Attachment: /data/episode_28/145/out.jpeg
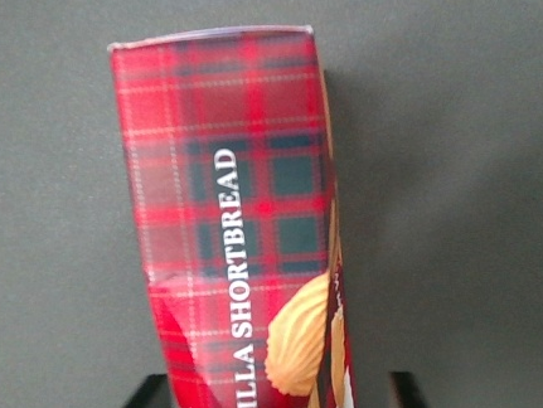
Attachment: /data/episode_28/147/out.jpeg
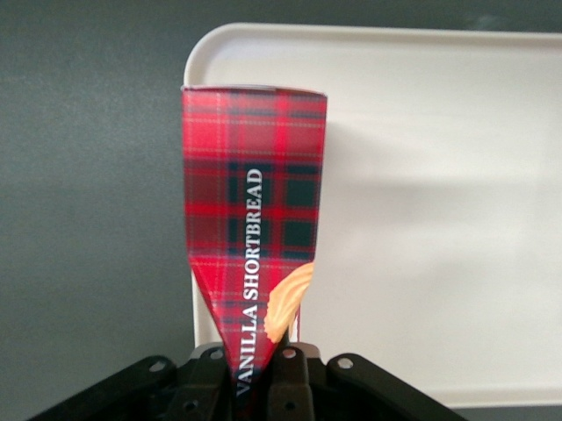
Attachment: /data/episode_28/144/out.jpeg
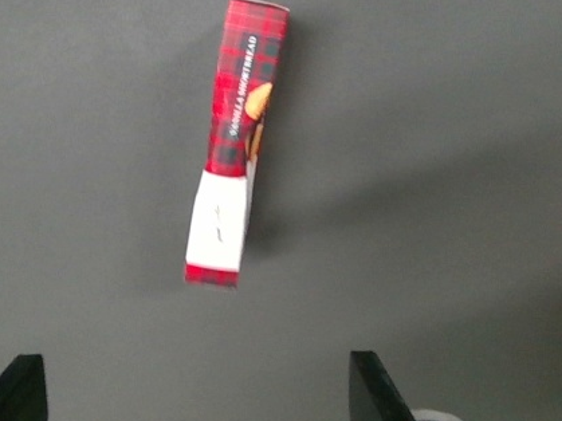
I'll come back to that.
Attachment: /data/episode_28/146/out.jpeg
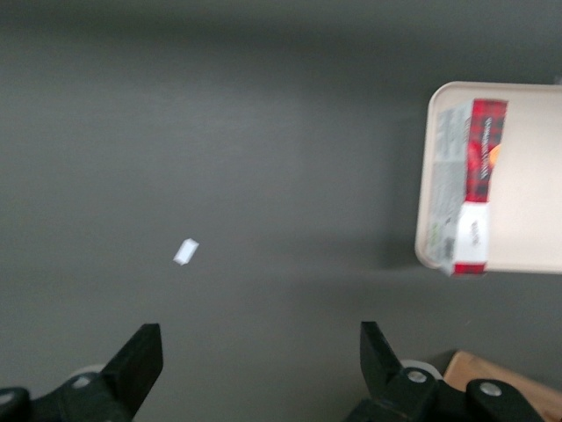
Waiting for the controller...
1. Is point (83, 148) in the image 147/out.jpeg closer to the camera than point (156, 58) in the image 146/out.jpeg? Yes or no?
Yes
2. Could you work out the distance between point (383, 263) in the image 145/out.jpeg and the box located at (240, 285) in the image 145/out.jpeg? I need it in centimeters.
Approx. 10.6 centimeters
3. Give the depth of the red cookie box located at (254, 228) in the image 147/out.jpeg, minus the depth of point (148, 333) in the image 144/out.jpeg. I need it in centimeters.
-40.7 centimeters
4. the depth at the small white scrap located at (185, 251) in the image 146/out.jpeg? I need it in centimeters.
Approx. 50.4 centimeters
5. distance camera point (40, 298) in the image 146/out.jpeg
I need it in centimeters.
Approx. 50.9 centimeters
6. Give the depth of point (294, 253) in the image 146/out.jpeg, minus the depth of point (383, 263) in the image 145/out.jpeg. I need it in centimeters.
31.4 centimeters
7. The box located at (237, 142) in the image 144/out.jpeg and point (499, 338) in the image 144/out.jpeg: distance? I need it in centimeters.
Approx. 33.4 centimeters
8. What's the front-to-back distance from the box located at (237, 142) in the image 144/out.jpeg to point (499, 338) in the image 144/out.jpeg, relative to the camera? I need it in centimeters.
Approx. 16.7 centimeters
